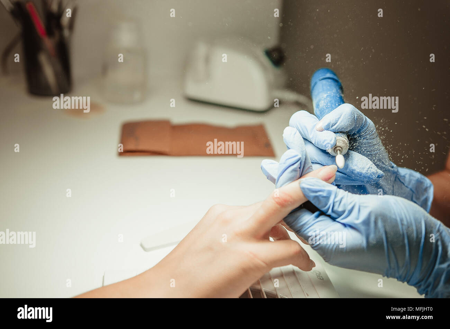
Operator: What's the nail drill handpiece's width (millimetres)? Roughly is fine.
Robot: 29 mm wide.
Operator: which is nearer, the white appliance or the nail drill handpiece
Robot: Closer: the nail drill handpiece
